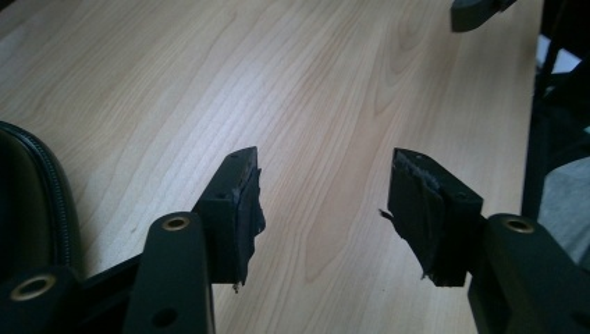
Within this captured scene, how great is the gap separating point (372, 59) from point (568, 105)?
0.212m

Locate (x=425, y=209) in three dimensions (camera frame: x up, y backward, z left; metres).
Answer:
(-0.012, -0.083, -0.036)

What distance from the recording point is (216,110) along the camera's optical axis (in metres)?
0.194

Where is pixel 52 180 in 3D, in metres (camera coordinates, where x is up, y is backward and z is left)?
(-0.006, -0.136, 0.111)

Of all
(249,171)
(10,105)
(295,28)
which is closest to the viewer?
(249,171)

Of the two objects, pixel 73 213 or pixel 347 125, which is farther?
pixel 347 125

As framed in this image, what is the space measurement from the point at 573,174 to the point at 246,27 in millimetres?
306

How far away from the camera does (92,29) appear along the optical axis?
0.195m

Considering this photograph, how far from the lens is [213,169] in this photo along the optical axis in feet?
0.588

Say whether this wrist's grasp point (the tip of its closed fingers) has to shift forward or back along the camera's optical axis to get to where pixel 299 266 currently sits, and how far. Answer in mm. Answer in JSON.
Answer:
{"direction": "forward", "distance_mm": 59}

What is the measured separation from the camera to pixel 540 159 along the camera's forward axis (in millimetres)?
253

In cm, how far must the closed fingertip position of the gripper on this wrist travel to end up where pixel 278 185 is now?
7.7

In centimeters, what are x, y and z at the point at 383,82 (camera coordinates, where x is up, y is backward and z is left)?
(6.7, -23.9, -7.0)

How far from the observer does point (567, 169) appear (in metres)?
0.264

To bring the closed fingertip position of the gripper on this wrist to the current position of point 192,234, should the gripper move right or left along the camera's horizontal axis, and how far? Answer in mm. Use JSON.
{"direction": "left", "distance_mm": 33}

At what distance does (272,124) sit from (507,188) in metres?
0.185

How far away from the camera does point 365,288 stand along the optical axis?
0.174 metres

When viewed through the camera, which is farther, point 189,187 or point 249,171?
point 189,187

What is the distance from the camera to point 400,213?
9.7 cm

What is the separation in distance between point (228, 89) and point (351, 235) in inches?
4.87

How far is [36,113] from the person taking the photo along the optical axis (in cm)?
16.7

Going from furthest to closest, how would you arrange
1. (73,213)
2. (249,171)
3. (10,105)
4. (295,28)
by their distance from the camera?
(295,28) → (10,105) → (73,213) → (249,171)

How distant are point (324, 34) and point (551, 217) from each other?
0.780ft

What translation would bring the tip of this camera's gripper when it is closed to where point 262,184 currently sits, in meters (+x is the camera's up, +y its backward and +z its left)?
(-0.008, -0.071, 0.030)

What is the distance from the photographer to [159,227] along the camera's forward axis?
0.069 meters

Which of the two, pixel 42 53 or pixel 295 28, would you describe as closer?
pixel 42 53

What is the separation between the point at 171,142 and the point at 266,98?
0.225 feet
